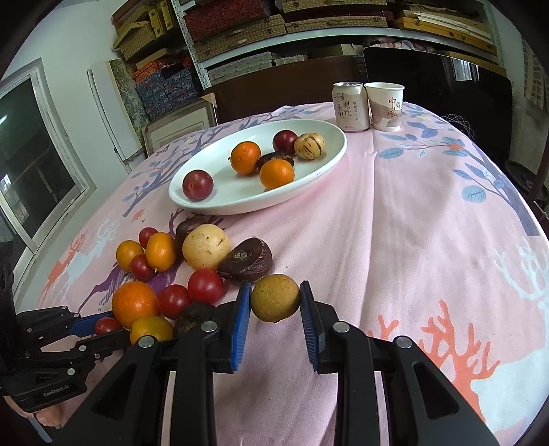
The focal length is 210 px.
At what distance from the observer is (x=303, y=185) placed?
0.635 feet

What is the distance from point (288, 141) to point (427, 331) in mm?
270

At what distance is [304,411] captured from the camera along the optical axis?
0.089 m

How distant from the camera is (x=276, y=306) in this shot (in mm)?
105

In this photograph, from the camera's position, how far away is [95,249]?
0.935 ft

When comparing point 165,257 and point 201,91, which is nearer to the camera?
point 165,257

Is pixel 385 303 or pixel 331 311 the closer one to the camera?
pixel 331 311

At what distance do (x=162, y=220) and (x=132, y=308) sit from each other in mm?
166

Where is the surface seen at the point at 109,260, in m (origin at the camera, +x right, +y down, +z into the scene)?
(-0.259, 0.041, 0.252)

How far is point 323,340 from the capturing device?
74 millimetres

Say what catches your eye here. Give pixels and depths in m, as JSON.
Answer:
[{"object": "pale yellow fruit", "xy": [206, 246], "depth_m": 0.166}, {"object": "brownish-yellow round fruit", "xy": [275, 297], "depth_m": 0.106}, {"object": "white oval plate", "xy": [319, 172], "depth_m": 0.192}, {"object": "drink can", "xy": [350, 107], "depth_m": 0.295}, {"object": "paper cup", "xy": [385, 106], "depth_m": 0.269}]

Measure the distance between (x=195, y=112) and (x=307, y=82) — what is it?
2.206 feet

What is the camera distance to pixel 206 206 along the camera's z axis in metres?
0.196

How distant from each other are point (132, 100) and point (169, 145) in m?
1.110

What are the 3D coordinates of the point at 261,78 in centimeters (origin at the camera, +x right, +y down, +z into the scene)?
(-7.6, -84.0, 91.1)

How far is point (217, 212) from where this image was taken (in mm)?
206

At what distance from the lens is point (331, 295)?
14.0 centimetres

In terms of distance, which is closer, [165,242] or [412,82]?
[165,242]
